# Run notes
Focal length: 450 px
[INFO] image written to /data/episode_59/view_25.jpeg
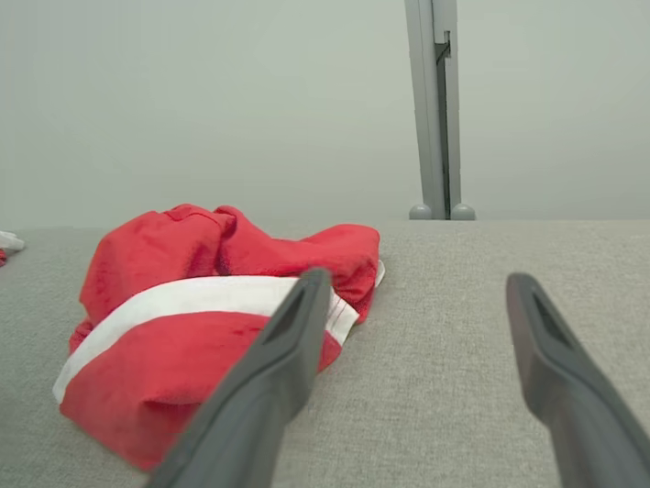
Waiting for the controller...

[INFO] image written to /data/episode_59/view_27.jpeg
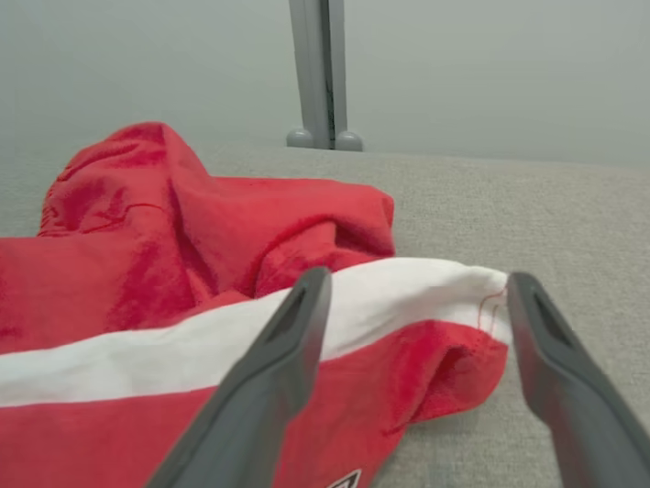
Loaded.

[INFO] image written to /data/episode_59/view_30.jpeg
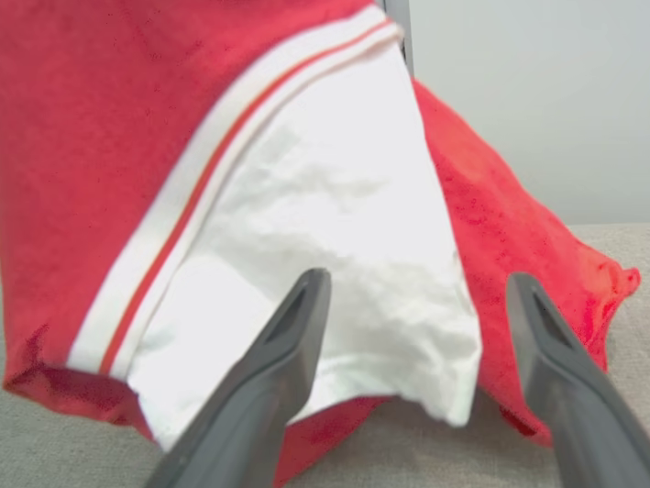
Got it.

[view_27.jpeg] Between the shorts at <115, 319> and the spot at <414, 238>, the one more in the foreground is the shorts at <115, 319>.
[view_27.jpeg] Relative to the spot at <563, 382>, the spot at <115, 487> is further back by 69 mm.
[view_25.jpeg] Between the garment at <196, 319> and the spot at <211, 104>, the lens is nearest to the garment at <196, 319>.
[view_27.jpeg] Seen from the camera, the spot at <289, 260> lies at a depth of 165 mm.
